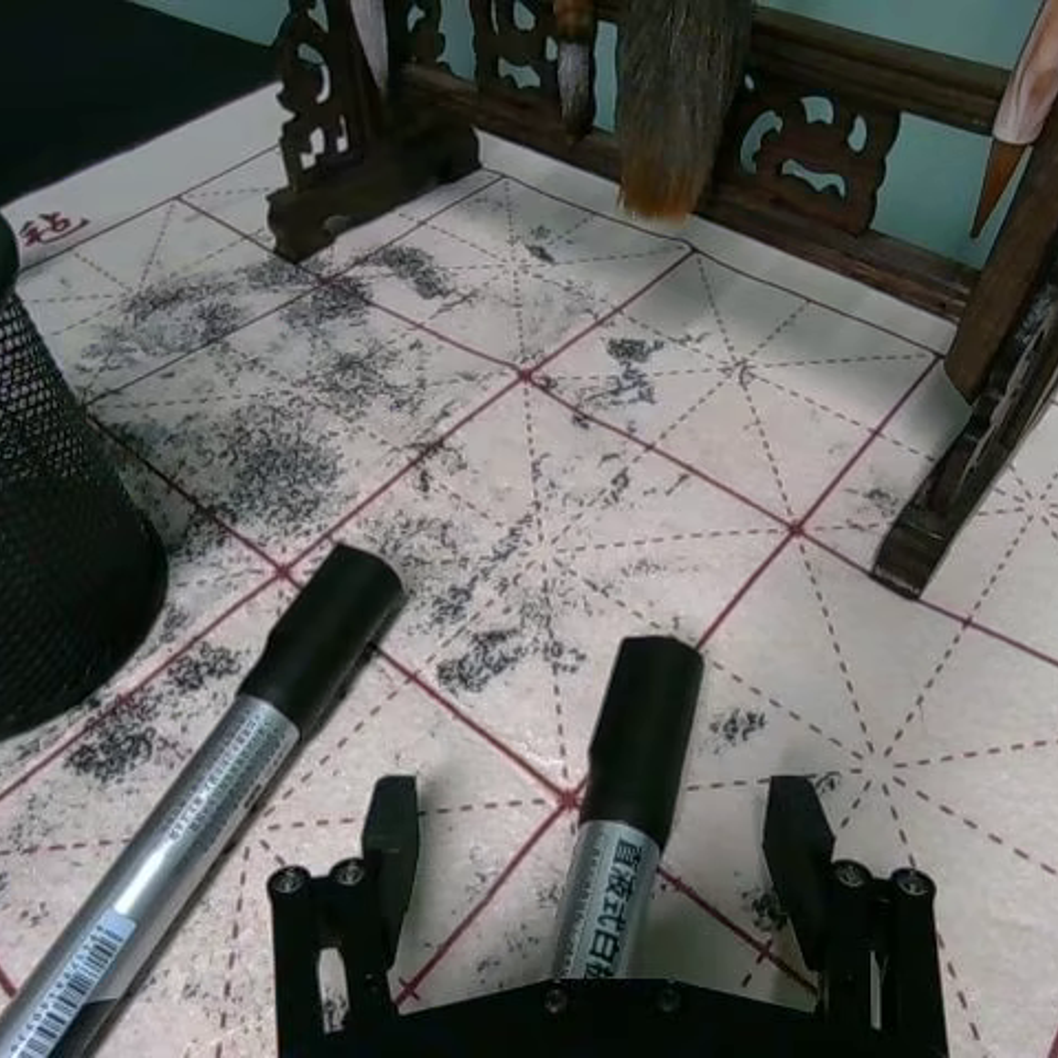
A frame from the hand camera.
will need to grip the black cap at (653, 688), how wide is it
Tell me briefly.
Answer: 0.020 m or so.
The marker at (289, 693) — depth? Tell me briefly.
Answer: The depth is 0.192 m.
